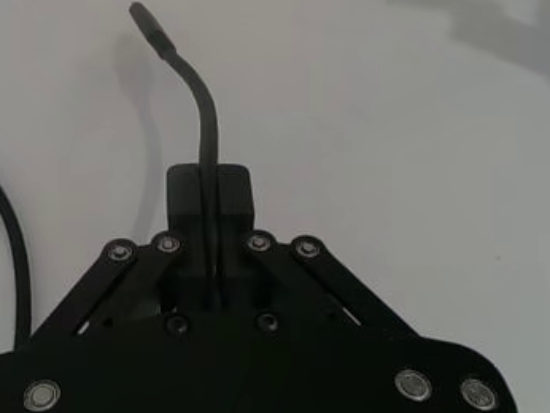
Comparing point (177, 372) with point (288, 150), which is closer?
point (177, 372)

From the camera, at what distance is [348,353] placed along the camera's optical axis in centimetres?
11.3

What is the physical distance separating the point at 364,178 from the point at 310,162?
21mm

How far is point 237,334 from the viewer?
0.376ft

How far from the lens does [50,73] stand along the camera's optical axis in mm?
259

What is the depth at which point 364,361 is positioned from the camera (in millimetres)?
112

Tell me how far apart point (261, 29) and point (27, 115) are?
0.11 meters

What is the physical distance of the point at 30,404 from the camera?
0.322ft

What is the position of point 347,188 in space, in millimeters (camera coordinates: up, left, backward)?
(7, -26, -235)

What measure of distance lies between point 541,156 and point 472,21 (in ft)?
0.27

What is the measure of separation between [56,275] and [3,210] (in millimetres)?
33

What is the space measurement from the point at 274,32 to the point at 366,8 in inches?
1.92

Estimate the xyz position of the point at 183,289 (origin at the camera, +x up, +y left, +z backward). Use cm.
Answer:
(-2.0, 2.2, -15.0)

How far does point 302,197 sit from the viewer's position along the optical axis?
0.23 meters

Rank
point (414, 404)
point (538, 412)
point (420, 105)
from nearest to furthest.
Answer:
point (414, 404)
point (538, 412)
point (420, 105)

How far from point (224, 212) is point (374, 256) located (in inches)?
2.99

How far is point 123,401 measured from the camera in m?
0.10

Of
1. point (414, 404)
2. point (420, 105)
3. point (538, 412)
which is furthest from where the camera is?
point (420, 105)

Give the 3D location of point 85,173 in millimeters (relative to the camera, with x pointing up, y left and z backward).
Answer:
(12, 72, -232)

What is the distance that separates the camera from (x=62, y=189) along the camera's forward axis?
0.23 meters

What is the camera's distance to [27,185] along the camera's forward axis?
22.7 centimetres

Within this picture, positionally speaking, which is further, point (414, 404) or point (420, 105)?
point (420, 105)

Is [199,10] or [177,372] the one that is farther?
[199,10]
